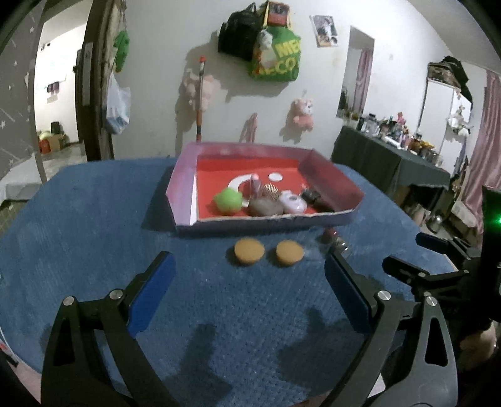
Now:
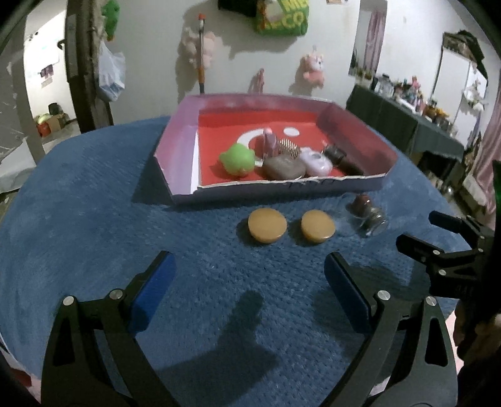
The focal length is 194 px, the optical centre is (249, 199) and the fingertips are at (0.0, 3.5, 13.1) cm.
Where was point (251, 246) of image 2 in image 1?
[237, 266]
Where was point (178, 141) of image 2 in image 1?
[181, 181]
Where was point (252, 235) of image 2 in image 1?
[238, 258]
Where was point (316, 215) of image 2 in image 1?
[288, 244]
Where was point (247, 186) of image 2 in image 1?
[235, 221]
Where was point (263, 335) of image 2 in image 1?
[244, 331]
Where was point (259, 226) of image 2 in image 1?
[243, 251]
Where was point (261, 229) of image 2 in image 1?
[245, 253]
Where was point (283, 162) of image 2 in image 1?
[265, 204]
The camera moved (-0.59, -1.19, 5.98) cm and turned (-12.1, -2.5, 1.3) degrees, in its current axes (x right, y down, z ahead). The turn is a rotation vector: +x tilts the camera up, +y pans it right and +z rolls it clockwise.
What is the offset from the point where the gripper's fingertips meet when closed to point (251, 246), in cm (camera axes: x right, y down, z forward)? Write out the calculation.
Match in image 1: (237, 266)
Lens distortion: too large to triangulate
Estimated depth ≈ 18.3 cm
Right of the camera = (x - centre x) · depth / focal length = (251 - 249) · 18.3 / 194 = 0.2 cm
Down from the camera = (y - centre y) · depth / focal length = (246 - 199) · 18.3 / 194 = 4.4 cm
Offset = (right, down, depth) - fingertips = (0.2, 4.4, 18.3) - (0.0, 3.5, 13.1) = (0.2, 0.9, 5.2) cm
Between the fingers? no
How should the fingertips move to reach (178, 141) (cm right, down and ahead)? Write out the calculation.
Match in image 1: (181, 181)
Lens distortion: small
Without the rotation = (181, 181) rotated by (12.1, 2.5, -1.3) degrees = (187, 140)
Parallax in x = 187 - 178 = 9 px, too small to triangulate
Estimated depth ≈ 26.1 cm
Right of the camera ≈ -10.3 cm
Down from the camera ≈ -8.5 cm
Offset = (right, down, depth) - fingertips = (-10.3, -8.5, 26.1) - (0.0, 3.5, 13.1) = (-10.3, -12.0, 13.0) cm
Between the fingers? no
